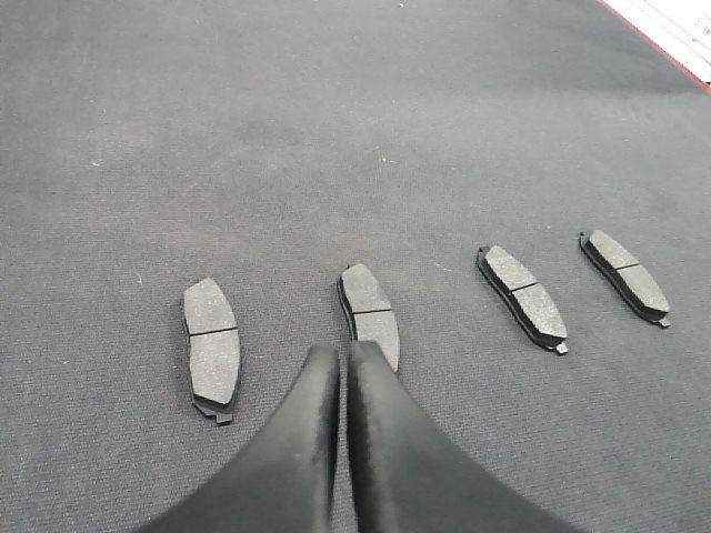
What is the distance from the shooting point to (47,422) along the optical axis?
328 millimetres

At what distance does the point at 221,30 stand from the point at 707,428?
0.66 metres

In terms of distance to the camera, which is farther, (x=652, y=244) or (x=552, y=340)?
(x=652, y=244)

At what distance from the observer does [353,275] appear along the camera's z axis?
1.439 feet

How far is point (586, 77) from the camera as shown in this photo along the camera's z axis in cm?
82.1

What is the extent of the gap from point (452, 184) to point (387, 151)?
79 mm

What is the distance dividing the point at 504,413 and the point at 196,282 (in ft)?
0.81

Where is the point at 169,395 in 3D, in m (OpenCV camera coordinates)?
(-0.111, 0.099, 0.353)

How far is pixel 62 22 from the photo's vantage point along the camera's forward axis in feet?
2.11

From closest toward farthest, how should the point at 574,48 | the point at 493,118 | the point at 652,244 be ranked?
the point at 652,244, the point at 493,118, the point at 574,48

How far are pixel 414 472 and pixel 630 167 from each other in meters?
0.69

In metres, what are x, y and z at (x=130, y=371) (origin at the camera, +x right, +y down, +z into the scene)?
(-0.138, 0.085, 0.360)

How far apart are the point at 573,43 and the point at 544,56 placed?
9.6 centimetres

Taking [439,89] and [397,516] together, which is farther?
[439,89]

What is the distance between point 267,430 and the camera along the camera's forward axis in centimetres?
8.8

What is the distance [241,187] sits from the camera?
50.4cm

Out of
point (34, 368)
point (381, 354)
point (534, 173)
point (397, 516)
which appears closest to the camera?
point (397, 516)

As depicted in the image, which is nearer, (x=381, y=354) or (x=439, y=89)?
(x=381, y=354)

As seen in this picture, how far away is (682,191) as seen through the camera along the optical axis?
0.65 metres

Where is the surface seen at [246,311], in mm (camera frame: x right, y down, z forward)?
(-72, 52, 409)

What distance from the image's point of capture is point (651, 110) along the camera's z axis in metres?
0.79

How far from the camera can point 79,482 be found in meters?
0.31

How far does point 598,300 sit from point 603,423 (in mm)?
125
